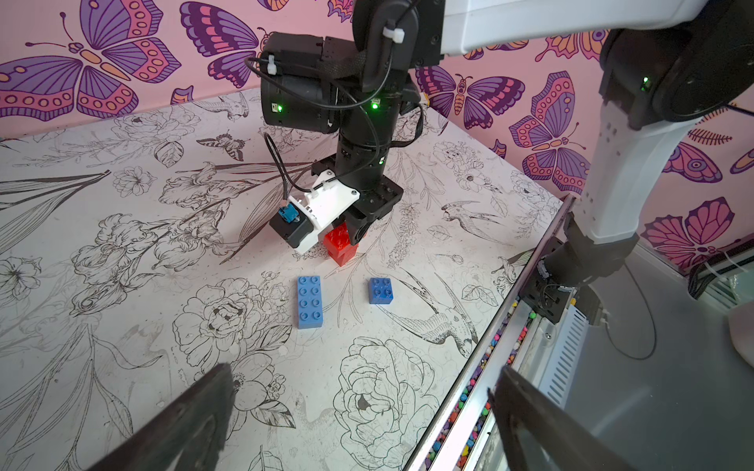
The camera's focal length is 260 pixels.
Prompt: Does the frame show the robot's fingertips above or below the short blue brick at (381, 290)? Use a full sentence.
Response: The robot's fingertips appear below the short blue brick at (381, 290) in the frame.

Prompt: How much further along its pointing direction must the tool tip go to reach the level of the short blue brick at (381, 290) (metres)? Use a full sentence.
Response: In the pointing direction, the distance still to close between the jaws and the short blue brick at (381, 290) is 0.245 metres.

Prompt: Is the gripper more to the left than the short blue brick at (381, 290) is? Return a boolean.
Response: true

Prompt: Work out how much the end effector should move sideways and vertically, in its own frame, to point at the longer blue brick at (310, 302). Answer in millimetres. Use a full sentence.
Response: To center the longer blue brick at (310, 302) on the tool axis, the gripper moves 74 millimetres left and 154 millimetres down.

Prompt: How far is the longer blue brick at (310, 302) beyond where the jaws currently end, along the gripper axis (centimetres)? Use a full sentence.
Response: The axial distance from the jaws to the longer blue brick at (310, 302) is 21.4 centimetres.

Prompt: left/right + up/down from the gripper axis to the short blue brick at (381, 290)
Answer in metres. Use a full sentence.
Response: To center the short blue brick at (381, 290) on the tool axis, the gripper moves 0.023 metres right and 0.160 metres down.

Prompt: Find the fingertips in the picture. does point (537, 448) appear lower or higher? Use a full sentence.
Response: In the picture, point (537, 448) appears lower than the fingertips.

